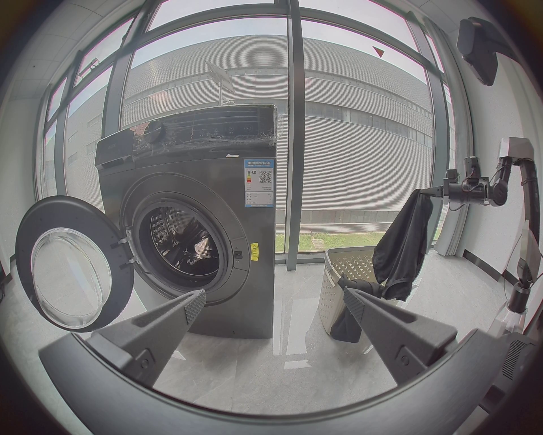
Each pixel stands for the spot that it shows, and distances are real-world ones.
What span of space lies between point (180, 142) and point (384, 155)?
4.158ft

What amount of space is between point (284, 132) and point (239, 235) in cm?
77.5

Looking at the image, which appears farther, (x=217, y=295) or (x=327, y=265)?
(x=327, y=265)

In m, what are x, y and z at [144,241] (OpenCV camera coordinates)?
(-0.425, 0.081, 0.400)

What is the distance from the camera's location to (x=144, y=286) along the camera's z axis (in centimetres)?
43.4

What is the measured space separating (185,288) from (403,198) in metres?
1.641

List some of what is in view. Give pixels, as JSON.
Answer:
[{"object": "drum", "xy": [181, 240]}]

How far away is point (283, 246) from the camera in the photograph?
3.652 ft

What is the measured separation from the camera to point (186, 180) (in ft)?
1.057

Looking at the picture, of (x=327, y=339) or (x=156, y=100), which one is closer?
(x=327, y=339)

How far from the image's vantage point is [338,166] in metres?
0.924

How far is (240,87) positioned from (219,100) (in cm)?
16.3

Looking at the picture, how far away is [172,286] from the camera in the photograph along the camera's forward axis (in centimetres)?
43.4

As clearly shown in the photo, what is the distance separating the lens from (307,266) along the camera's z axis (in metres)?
1.091

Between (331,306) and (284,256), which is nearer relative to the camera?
(331,306)

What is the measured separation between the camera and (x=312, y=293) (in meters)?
0.822

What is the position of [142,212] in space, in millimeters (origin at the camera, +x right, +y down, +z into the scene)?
(-376, -13, 347)

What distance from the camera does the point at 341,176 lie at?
0.947 meters
